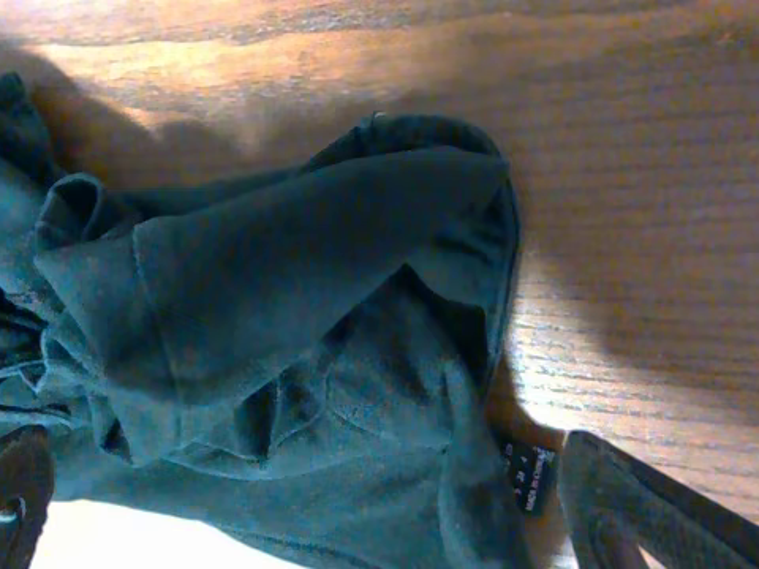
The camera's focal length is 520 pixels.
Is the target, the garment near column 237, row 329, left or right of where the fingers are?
Left

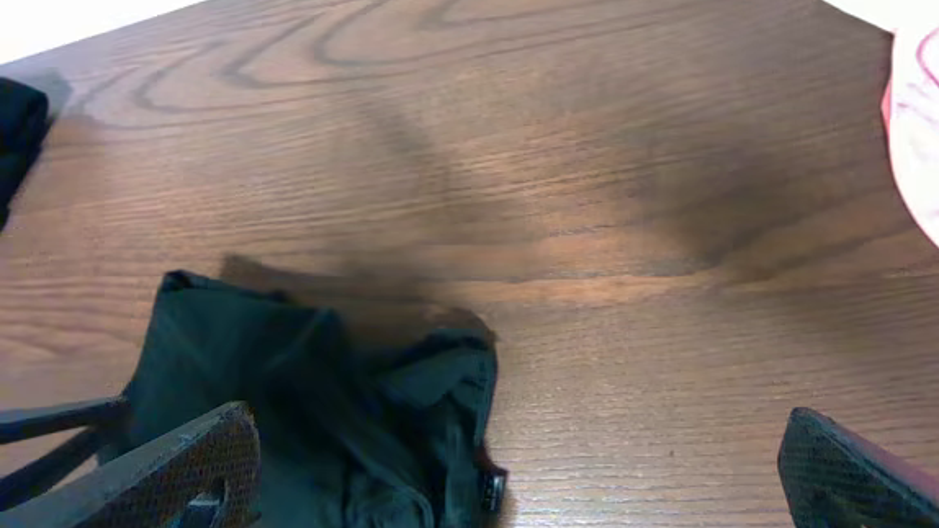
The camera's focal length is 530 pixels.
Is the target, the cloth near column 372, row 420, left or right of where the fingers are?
Left

